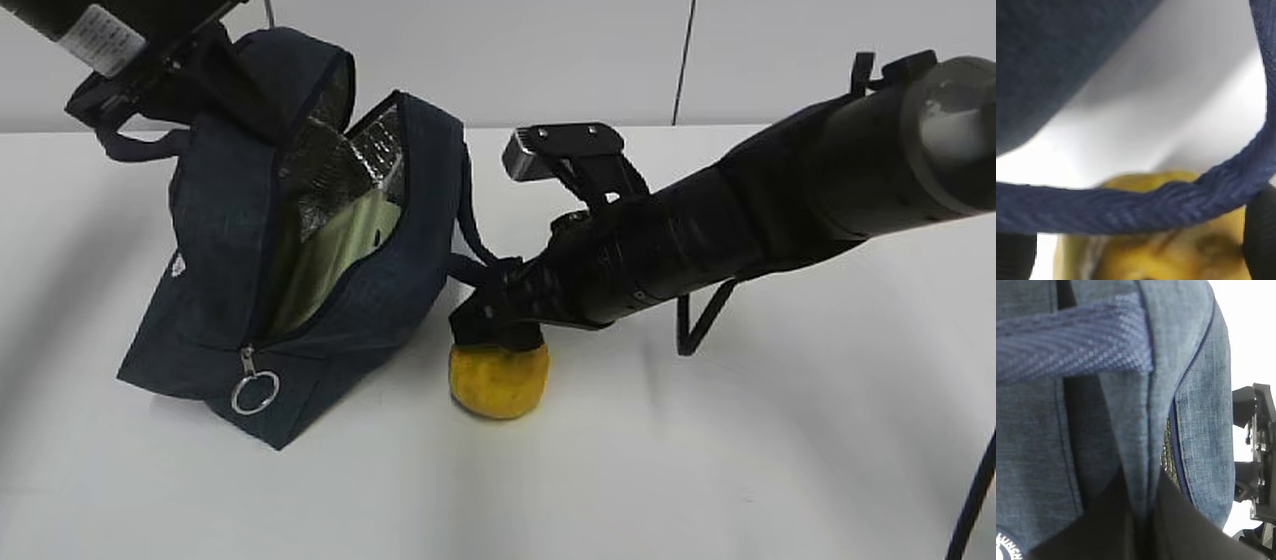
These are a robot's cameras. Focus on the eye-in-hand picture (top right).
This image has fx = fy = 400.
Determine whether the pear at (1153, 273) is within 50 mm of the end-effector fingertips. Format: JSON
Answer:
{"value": true}
